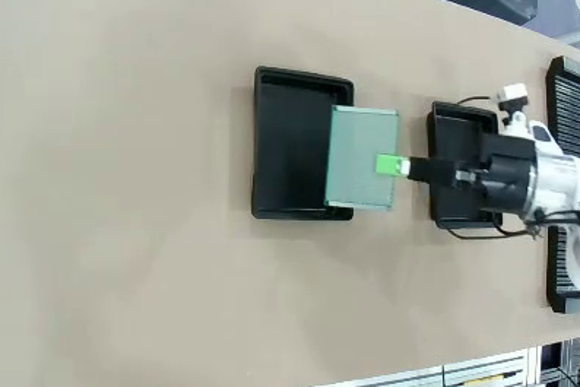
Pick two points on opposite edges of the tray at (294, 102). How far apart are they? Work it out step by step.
Physical size: about 19.1 cm
Opposite edges: (302, 72), (302, 219)
Apparent size = 219 - 72 = 147 px
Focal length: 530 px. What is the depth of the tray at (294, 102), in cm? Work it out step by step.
Distance from the camera = focal length * physical size / apparent size = 530 * 19.1 / 147 = 68.9 cm
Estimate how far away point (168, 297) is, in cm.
60.3
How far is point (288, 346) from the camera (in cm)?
67.7
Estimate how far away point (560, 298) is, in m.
0.894
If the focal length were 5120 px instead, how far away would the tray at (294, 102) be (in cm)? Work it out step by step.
Distance from the camera = focal length * physical size / apparent size = 5120 * 19.1 / 147 = 665.3 cm
